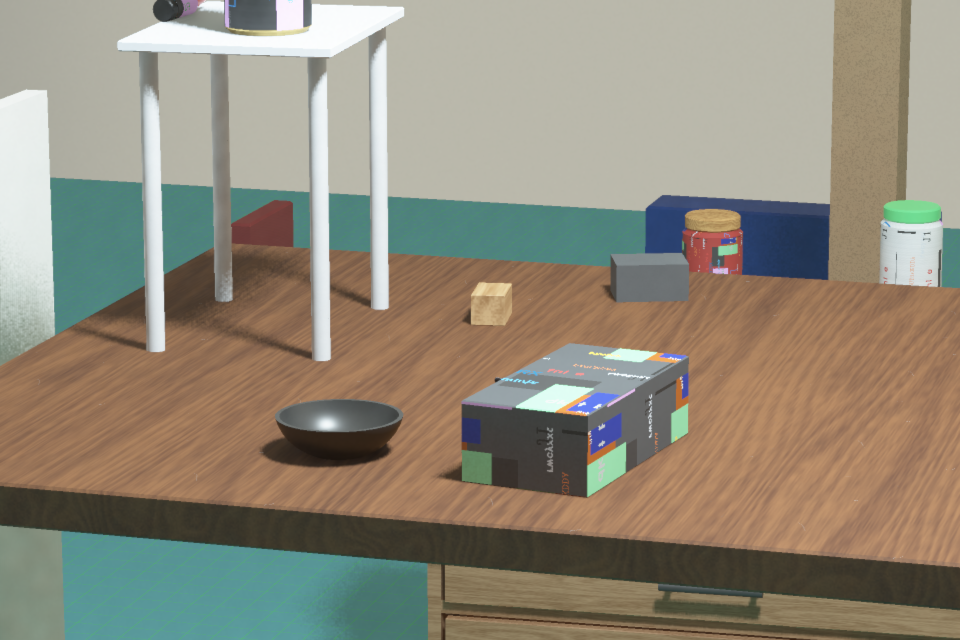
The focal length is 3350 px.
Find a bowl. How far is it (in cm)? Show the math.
Location: (339, 427)
Edges: (280, 429), (397, 429)
Size in pixels = 397 − 280 = 117 px
True size ≈ 7.8 cm
Depth = focal length × true size ÷ size in pixels = 3350 × 7.8 ÷ 117 = 223.3 cm
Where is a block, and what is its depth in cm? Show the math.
Location: (491, 304)
Edges: (471, 304), (511, 304)
Size in pixels = 511 − 471 = 40 px
True size ≈ 3.1 cm
Depth = focal length × true size ÷ size in pixels = 3350 × 3.1 ÷ 40 = 259.6 cm
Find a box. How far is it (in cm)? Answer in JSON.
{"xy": [574, 419], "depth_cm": 216.0}
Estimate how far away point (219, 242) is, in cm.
270.9
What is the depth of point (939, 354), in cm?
254.1
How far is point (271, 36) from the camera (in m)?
2.51
